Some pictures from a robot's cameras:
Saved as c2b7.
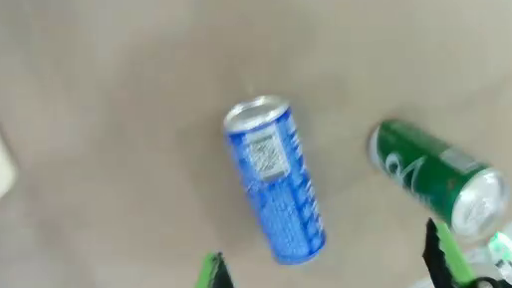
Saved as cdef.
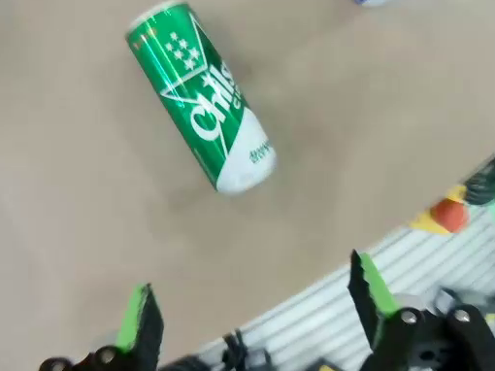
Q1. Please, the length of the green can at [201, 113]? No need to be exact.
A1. 5 inches

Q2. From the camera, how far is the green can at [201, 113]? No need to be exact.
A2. 9 inches

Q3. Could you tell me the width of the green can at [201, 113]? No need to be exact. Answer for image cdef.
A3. 2 inches

